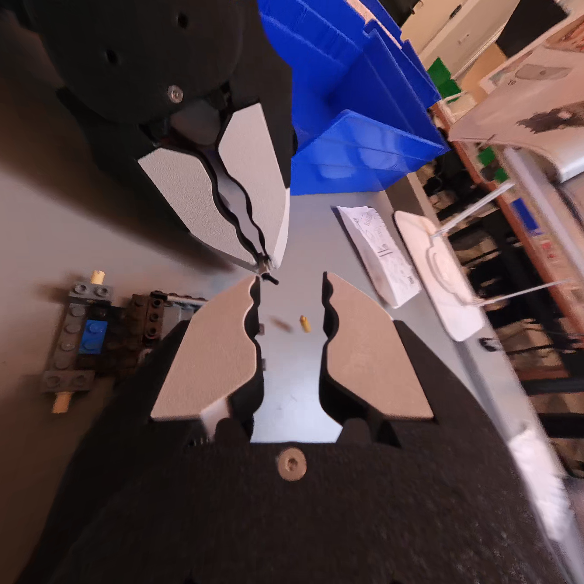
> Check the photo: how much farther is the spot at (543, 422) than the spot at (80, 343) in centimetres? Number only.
131.1
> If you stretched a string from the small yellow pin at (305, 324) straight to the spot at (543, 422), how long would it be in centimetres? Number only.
203.7
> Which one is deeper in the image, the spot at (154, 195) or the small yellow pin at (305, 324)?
small yellow pin at (305, 324)
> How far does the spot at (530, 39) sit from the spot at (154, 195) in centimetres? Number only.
215.6
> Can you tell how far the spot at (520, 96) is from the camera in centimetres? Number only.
29.5
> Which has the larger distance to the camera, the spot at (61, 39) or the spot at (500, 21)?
spot at (500, 21)
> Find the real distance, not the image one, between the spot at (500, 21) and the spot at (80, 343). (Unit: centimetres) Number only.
613.4
